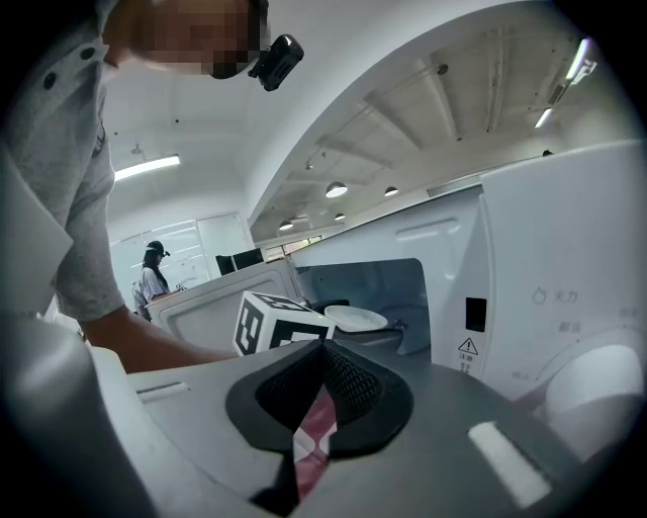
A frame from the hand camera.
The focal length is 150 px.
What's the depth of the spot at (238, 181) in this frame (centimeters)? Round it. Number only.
307
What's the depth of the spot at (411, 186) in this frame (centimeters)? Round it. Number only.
507
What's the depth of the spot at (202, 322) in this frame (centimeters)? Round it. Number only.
27
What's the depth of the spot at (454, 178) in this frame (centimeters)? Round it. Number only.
402
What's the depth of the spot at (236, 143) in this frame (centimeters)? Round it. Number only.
241
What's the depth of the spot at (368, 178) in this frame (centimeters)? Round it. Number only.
557
